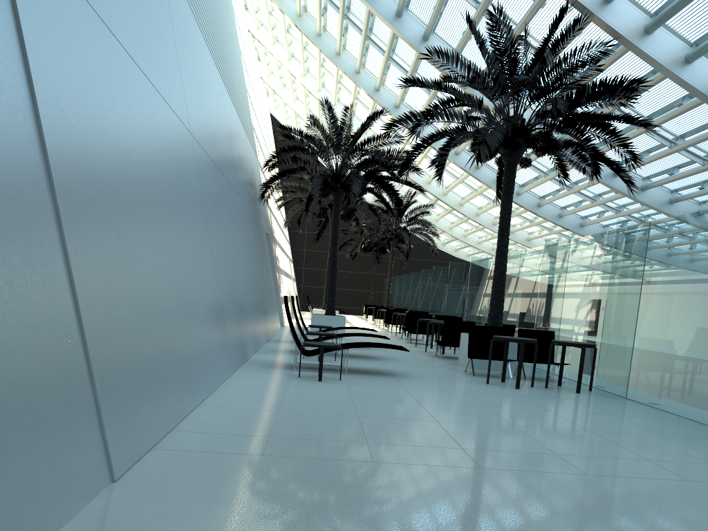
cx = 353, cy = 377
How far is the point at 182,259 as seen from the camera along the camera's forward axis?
250 inches

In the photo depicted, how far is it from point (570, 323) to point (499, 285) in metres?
1.63

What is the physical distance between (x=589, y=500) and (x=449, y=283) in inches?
661

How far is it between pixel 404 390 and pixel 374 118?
36.6 ft

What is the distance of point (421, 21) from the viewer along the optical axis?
662 inches

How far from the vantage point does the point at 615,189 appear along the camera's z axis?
17.7 m

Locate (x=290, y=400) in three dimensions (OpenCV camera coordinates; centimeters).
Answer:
(-71, 26, 679)

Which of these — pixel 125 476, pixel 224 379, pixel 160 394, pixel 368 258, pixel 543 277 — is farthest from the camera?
pixel 368 258

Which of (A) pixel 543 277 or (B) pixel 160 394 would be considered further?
(A) pixel 543 277

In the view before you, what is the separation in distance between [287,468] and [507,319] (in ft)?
37.9

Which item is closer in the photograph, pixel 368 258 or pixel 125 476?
pixel 125 476

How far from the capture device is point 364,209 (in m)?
21.5

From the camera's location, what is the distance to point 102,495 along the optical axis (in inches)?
133

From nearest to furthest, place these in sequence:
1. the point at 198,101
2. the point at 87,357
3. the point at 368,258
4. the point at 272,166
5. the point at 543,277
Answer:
the point at 87,357, the point at 198,101, the point at 543,277, the point at 272,166, the point at 368,258

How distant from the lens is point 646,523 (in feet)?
11.9

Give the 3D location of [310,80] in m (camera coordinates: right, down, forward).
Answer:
(-2.06, -13.91, 28.22)

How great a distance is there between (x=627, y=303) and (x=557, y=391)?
5.46 feet

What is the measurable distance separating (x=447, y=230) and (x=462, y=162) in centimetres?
1241

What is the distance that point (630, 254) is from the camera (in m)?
8.94

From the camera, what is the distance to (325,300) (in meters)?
23.5

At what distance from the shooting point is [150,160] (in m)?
5.62

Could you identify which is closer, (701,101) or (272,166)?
(701,101)

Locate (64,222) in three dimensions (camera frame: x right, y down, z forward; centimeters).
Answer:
(-164, -88, 342)
